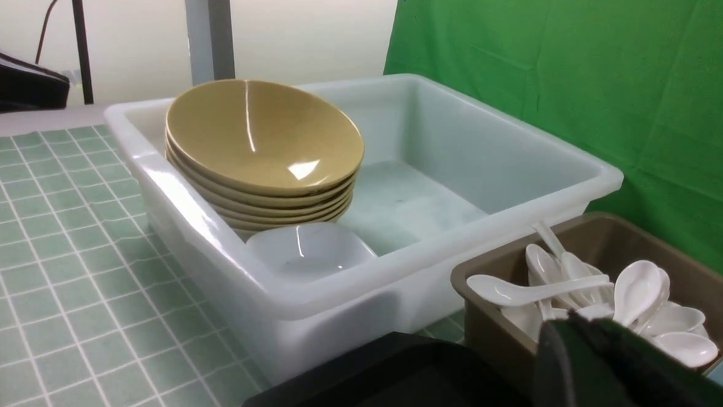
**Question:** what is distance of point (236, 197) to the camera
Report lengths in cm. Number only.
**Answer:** 57.7

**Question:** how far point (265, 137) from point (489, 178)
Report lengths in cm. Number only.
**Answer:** 35.8

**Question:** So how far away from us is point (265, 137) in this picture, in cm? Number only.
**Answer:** 71.7

